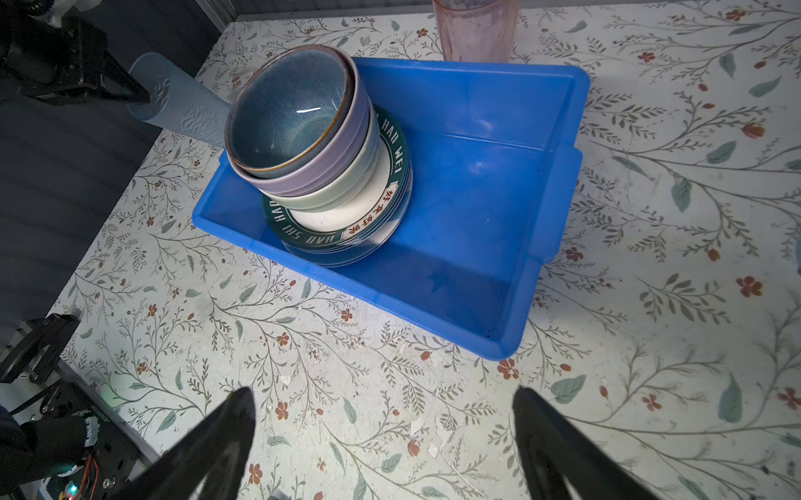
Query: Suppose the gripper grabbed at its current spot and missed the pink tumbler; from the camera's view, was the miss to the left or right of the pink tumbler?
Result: Left
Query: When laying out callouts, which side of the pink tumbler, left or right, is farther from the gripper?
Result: Right
